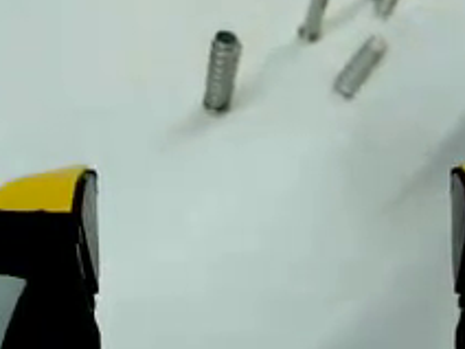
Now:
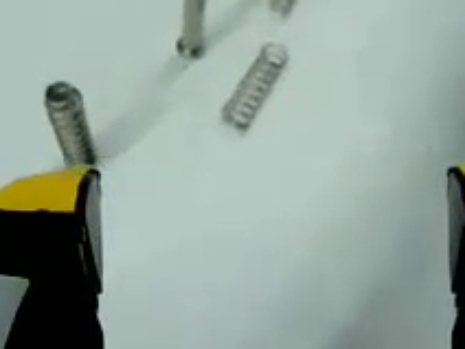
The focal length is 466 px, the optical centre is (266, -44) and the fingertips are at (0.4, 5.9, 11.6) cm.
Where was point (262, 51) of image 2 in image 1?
[367, 41]
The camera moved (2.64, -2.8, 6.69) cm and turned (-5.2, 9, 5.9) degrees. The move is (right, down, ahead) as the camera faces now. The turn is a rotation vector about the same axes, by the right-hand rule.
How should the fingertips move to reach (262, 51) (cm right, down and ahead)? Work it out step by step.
In image 1: (367, 41)
Lens distortion: small
Corrected for the turn = (367, 41) rotated by (5.2, -9, -5.9) degrees = (297, -10)
Parallax in y = -10 − 51 = -61 px
Pixels from centre = -10 − (-44) = 34 px
Depth = (focal length × move down − pixels from centre × move ahead) ÷ parallax = (466 × (-2.8) − 34 × 6.69) ÷ (-61) = (-1304.8 − 227.46) ÷ (-61) = -1532.26 ÷ (-61) = 25.1 cm
Right of the camera = (x − centre x) × depth ÷ focal length = (262 − 266) × 25.1 ÷ 466 = -0.2 cm
Down from the camera = (y − centre y) × depth ÷ focal length = (51 − (-44)) × 25.1 ÷ 466 = 5.1 cm
From the fingertips = (right, down, depth) − fingertips = (-0.2, 5.1, 25.1) − (0.4, 5.9, 11.6) = (-0.6, -0.8, 13.5) cm
Would closing now pinch that exact spot? no
